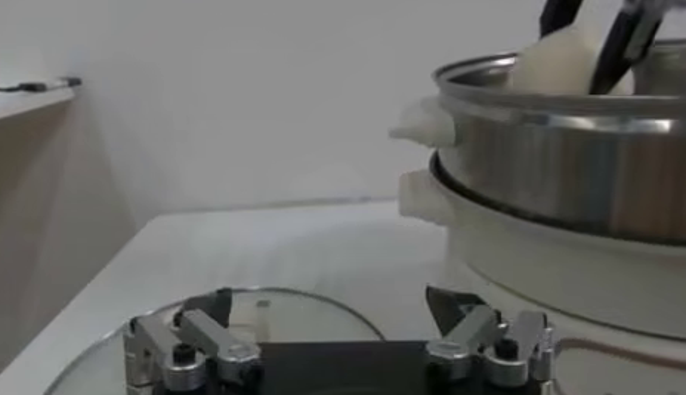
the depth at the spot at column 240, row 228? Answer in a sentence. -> Seen from the camera, the spot at column 240, row 228 lies at a depth of 27 in.
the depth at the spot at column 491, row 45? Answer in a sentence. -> Seen from the camera, the spot at column 491, row 45 lies at a depth of 26 in.
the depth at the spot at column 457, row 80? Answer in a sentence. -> Seen from the camera, the spot at column 457, row 80 lies at a depth of 17 in.
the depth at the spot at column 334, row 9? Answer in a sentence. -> Seen from the camera, the spot at column 334, row 9 lies at a depth of 26 in.
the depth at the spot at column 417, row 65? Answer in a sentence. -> Seen from the camera, the spot at column 417, row 65 lies at a depth of 27 in.
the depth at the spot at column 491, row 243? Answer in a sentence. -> Seen from the camera, the spot at column 491, row 243 lies at a depth of 13 in.
